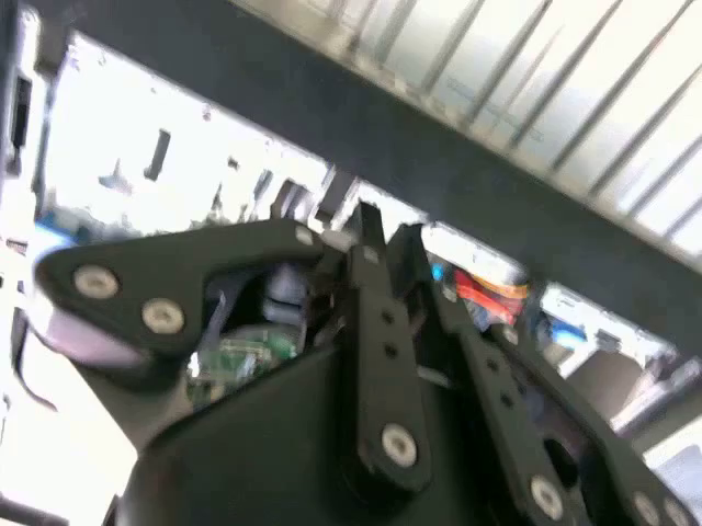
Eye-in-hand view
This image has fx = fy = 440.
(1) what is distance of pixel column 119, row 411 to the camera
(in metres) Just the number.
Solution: 0.064
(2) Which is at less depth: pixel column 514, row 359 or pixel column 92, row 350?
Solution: pixel column 92, row 350
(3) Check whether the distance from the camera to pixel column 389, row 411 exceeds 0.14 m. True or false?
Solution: false
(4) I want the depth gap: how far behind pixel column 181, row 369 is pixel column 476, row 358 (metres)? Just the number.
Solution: 0.022
